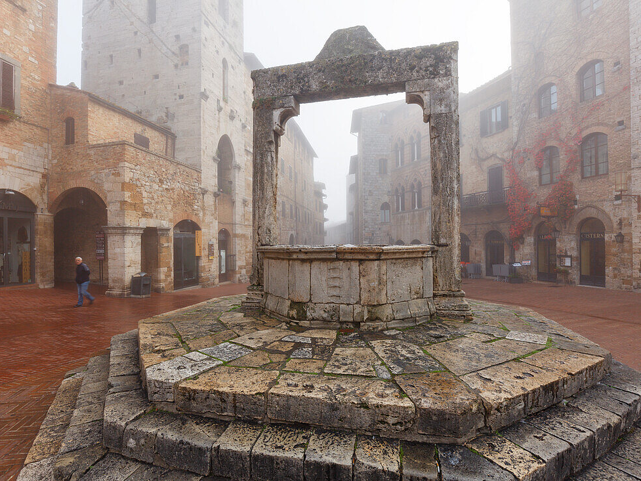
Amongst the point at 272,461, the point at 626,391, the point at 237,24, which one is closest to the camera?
the point at 272,461

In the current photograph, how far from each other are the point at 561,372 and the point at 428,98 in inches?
156

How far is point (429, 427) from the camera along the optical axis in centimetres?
206

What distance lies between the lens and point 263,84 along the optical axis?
5.26 meters

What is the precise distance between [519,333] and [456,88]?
3622mm

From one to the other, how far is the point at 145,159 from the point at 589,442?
1240cm

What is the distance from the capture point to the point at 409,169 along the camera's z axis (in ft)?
74.9

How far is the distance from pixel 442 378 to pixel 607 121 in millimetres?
15522

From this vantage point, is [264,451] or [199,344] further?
[199,344]

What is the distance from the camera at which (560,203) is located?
13.8 metres

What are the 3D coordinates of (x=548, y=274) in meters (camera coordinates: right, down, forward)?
(10.71, 1.61, 14.85)

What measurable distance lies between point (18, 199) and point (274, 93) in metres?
11.2

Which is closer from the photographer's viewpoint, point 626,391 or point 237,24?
point 626,391

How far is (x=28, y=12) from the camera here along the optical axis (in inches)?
418

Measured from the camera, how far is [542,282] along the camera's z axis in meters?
14.8

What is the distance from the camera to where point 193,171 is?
13.1 meters

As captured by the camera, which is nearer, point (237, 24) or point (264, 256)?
point (264, 256)

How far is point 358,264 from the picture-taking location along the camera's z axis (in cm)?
376

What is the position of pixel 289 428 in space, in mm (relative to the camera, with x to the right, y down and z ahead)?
(-234, 1356, 2173)

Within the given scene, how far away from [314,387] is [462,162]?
2071cm

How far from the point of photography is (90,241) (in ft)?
42.3

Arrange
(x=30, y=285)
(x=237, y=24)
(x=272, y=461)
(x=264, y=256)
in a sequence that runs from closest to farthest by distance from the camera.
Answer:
(x=272, y=461), (x=264, y=256), (x=30, y=285), (x=237, y=24)

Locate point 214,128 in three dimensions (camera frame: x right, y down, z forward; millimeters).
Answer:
(-5474, -5766, 15317)
